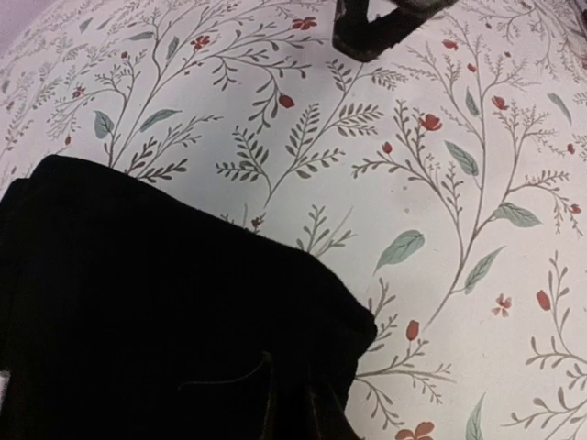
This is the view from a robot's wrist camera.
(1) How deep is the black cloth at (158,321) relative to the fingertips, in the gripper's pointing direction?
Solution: Estimated 1.0 inches.
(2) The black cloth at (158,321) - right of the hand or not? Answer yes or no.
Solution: no
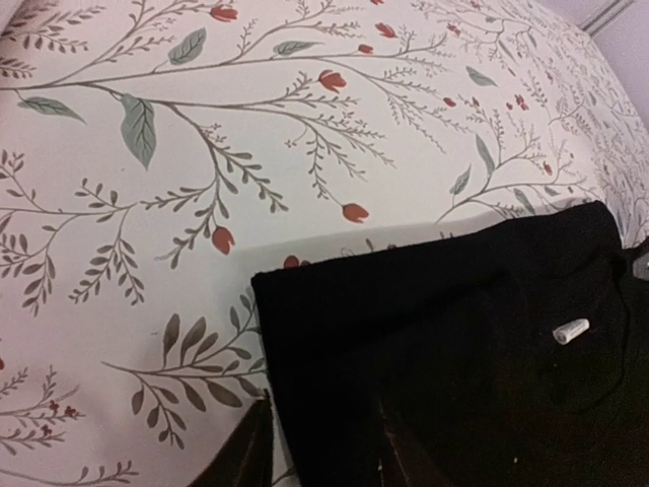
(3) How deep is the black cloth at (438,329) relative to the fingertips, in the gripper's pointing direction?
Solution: Estimated 1.4 inches.
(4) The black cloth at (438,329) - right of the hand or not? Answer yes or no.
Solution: yes
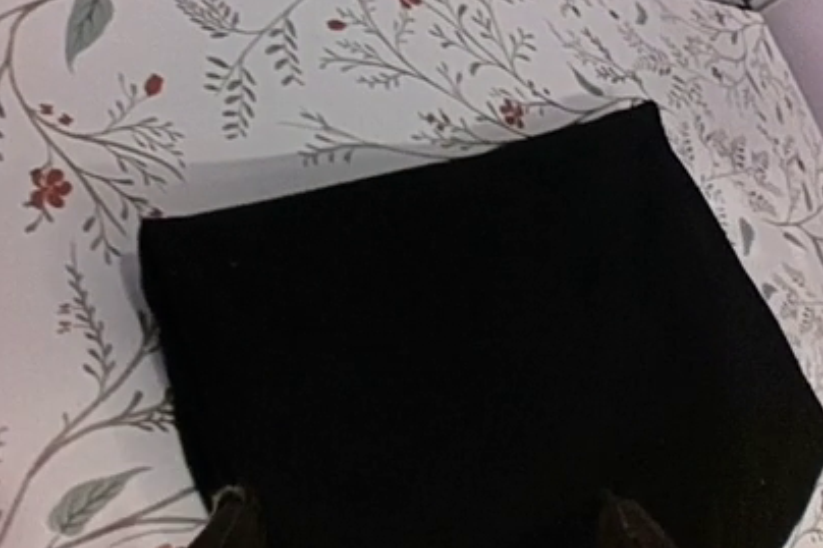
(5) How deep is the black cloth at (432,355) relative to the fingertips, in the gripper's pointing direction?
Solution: Estimated 4.3 inches.
